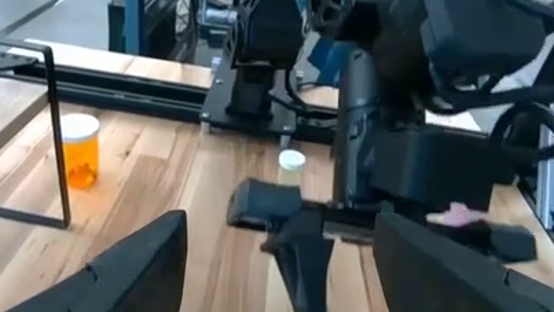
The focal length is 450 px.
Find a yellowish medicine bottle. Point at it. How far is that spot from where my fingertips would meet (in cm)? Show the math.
Where the fingertips would meet: pixel (290, 234), depth ≈ 11.0 cm
Yellowish medicine bottle: pixel (79, 124), depth ≈ 44.7 cm
Ahead = object depth - fingertip depth = 44.7 - 11.0 = 33.7 cm
Right of the fingertips ≈ -18.1 cm
Down from the fingertips ≈ -5.1 cm
Straight-line distance = √(ahead² + right² + down²) = √(33.7² + (-18.1)² + (-5.1)²) = 38.6 cm
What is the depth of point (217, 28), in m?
2.704
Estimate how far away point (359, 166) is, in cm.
25.9
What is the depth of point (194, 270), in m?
0.395
